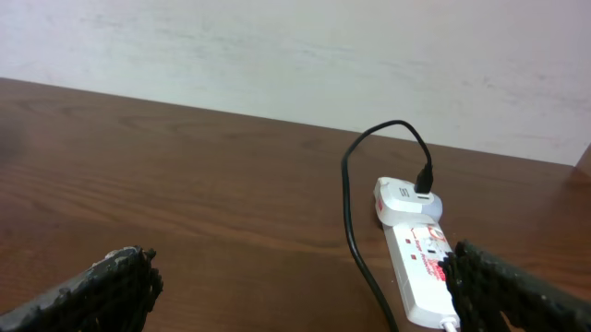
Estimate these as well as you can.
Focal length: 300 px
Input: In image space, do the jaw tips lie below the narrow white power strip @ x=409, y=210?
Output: yes
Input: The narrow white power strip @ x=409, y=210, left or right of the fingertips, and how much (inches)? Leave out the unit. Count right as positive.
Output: 5.2
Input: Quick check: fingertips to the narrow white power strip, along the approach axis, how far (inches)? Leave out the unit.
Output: 8.6
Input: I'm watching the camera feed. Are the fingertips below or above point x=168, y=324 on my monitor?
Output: above
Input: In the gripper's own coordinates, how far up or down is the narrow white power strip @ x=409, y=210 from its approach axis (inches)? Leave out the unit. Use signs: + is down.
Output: 4.7
